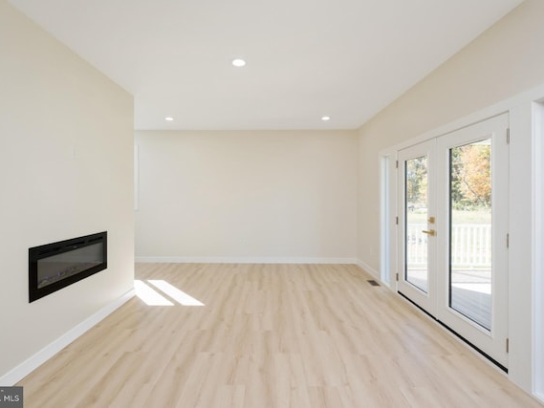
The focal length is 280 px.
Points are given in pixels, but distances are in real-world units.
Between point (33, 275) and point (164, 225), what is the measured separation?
12.0 ft

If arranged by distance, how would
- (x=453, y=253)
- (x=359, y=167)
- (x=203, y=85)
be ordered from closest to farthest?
1. (x=453, y=253)
2. (x=203, y=85)
3. (x=359, y=167)

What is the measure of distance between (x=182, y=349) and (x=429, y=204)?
294cm

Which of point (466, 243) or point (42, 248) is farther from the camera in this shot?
point (466, 243)

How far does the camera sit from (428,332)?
2895mm

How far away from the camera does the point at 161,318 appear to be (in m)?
3.13

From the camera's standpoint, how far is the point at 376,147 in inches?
189

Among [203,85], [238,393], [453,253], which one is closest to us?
[238,393]

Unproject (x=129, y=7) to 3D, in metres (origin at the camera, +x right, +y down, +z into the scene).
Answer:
(-1.03, -1.42, 2.01)

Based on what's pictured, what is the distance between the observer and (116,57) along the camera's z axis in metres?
2.75

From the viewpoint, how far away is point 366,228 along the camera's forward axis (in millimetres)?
5320

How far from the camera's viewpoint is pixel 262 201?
5871mm

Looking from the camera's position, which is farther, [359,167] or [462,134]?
[359,167]

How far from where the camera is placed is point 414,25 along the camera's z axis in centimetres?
227

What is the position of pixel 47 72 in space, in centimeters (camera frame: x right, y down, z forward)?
(-188, -110, 230)

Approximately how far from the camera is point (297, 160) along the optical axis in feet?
19.3

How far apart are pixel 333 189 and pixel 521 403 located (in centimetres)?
430

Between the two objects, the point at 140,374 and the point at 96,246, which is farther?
the point at 96,246

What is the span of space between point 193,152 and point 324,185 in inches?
110

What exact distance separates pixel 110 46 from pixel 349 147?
4.53 m

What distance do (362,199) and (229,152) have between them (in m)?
2.82

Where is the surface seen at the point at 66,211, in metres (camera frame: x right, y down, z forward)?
(-1.91, 0.07, 2.56)

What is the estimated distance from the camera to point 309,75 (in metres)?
3.20
